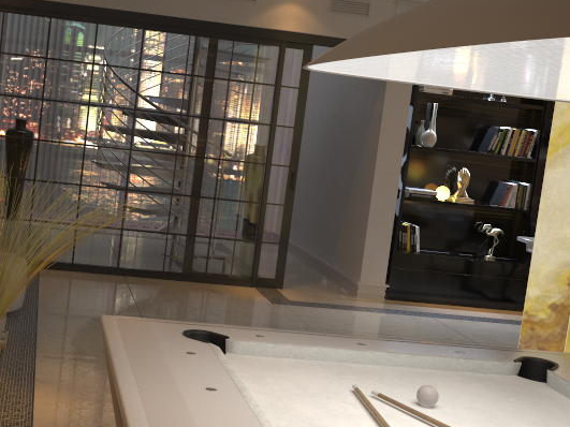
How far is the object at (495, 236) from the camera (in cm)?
873.4
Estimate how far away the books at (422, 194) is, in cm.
856.3
